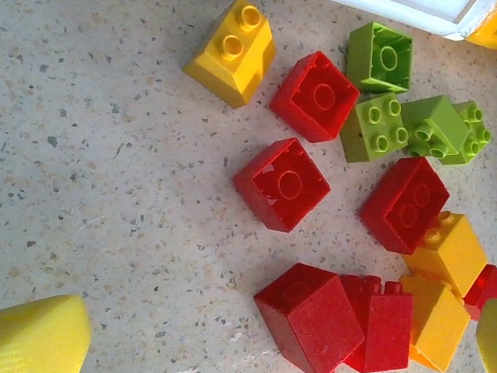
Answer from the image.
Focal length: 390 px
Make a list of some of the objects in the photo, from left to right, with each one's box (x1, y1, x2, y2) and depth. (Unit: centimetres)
red toy brick: [233, 138, 330, 232], 18.0 cm
red toy brick: [270, 51, 359, 143], 19.0 cm
green toy brick: [340, 93, 408, 163], 21.1 cm
green toy brick: [347, 22, 412, 93], 21.1 cm
red toy brick: [360, 157, 449, 255], 21.6 cm
yellow toy brick: [400, 274, 470, 373], 21.7 cm
green toy brick: [401, 96, 469, 159], 22.1 cm
yellow toy brick: [404, 211, 487, 298], 22.3 cm
green toy brick: [440, 101, 492, 165], 25.6 cm

